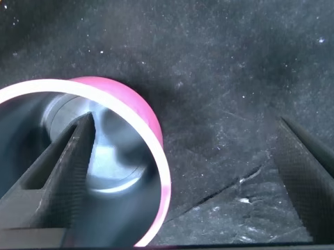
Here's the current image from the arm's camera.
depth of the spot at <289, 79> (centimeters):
13
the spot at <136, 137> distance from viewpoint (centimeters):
14
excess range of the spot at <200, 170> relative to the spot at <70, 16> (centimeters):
3
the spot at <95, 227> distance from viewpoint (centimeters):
12
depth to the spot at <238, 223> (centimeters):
16
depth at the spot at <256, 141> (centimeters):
14
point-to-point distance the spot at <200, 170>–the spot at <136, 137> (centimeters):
5
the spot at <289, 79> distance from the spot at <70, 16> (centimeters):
13
